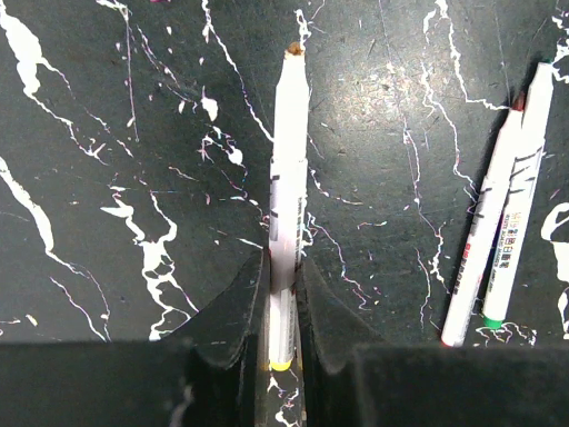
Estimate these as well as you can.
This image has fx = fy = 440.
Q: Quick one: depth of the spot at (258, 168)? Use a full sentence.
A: From the viewpoint of this photo, the spot at (258, 168) is 18.0cm away.
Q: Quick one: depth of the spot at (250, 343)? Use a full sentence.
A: From the viewpoint of this photo, the spot at (250, 343) is 8.4cm away.
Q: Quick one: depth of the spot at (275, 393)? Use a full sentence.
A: From the viewpoint of this photo, the spot at (275, 393) is 25.2cm away.
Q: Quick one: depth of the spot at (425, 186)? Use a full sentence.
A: From the viewpoint of this photo, the spot at (425, 186) is 18.5cm away.
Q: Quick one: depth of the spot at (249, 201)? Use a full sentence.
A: From the viewpoint of this photo, the spot at (249, 201) is 18.8cm away.
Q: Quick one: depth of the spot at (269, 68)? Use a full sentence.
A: From the viewpoint of this photo, the spot at (269, 68) is 16.0cm away.
